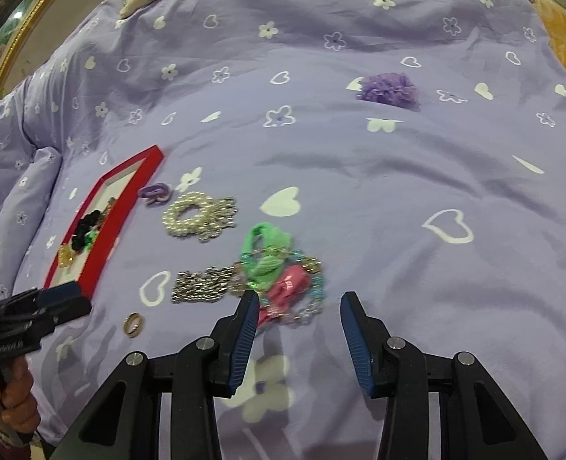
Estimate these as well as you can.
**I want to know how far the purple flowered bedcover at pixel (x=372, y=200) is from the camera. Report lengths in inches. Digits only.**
7.2

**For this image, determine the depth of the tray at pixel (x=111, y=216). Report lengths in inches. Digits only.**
10.9

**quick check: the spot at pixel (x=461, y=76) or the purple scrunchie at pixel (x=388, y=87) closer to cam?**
purple scrunchie at pixel (x=388, y=87)

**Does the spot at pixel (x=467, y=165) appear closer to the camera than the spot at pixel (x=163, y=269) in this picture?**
Yes

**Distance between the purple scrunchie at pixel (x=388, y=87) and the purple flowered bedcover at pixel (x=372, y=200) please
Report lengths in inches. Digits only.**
6.8

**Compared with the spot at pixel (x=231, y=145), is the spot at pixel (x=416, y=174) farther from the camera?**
No

